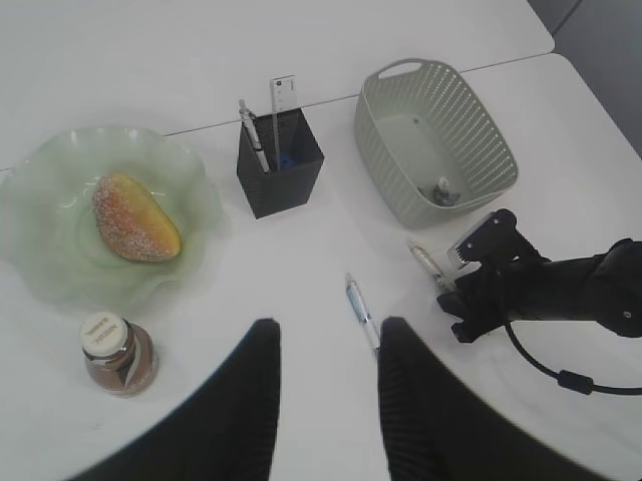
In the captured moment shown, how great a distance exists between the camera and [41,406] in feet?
1.596

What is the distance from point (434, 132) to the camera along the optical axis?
2.430ft

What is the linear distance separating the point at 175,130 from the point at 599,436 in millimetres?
649

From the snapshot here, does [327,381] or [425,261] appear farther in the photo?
[425,261]

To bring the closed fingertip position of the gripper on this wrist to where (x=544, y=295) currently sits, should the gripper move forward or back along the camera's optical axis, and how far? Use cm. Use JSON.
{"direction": "forward", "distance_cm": 33.2}

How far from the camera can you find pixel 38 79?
2.125 feet

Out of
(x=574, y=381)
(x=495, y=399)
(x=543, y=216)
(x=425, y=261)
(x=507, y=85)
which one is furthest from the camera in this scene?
(x=507, y=85)

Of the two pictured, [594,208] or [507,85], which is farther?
[507,85]

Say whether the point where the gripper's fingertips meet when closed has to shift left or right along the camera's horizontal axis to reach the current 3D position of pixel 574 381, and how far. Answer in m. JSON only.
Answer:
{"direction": "right", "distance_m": 0.236}

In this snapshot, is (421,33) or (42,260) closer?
(42,260)

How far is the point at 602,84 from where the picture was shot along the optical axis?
3.266ft

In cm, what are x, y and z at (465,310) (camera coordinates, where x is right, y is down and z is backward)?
(16.3, 9.8, -56.4)

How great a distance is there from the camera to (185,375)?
20.69 inches

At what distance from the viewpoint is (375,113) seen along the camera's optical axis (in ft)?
2.346

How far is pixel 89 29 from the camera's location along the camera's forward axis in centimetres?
69.9

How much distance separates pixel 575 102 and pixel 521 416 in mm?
542

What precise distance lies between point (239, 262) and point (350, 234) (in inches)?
5.84

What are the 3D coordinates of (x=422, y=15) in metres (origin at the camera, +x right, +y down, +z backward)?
(0.173, -0.361, -0.859)

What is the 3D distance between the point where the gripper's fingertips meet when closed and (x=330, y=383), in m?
0.456

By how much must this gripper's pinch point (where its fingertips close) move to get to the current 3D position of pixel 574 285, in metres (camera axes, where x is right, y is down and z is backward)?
(0.208, 0.019, -0.295)

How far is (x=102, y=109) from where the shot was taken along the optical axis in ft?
2.126

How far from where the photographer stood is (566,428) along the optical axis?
58.8 centimetres

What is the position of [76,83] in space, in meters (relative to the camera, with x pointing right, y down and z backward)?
(-0.324, -0.185, -0.657)

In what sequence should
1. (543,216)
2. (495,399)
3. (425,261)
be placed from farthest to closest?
(543,216) → (425,261) → (495,399)

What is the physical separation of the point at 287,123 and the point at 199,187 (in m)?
0.128

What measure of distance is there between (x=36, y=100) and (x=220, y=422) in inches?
26.92

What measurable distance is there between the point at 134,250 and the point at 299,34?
445 mm
